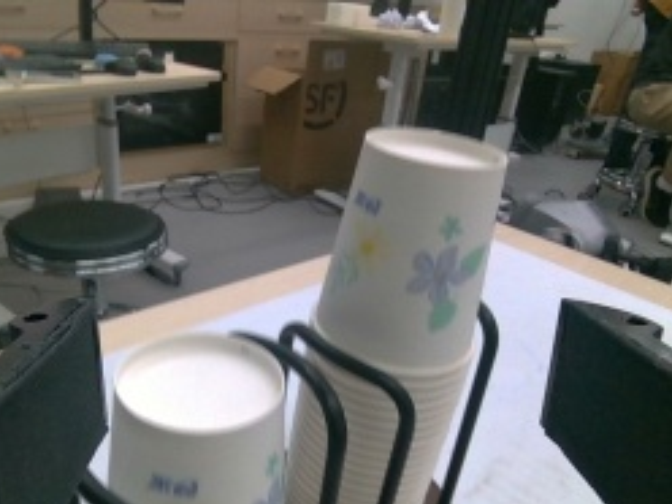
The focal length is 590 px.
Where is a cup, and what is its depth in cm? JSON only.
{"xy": [396, 312], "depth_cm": 22.2}
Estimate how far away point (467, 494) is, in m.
0.340
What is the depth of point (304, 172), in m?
2.688
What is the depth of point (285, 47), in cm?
278.3
